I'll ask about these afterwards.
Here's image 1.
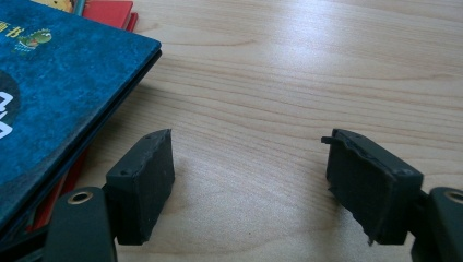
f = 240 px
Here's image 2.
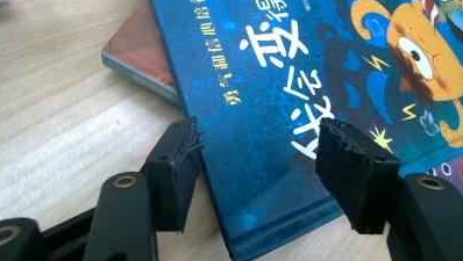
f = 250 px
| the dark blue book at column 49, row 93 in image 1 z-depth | 3.6 inches |
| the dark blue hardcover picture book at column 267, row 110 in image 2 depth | 4.5 inches |
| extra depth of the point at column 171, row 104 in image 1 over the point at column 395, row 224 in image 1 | 2.4 inches |
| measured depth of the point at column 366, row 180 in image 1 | 2.7 inches |
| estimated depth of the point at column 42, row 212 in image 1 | 3.1 inches |
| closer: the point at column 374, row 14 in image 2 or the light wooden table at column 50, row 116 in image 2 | the light wooden table at column 50, row 116 in image 2 |
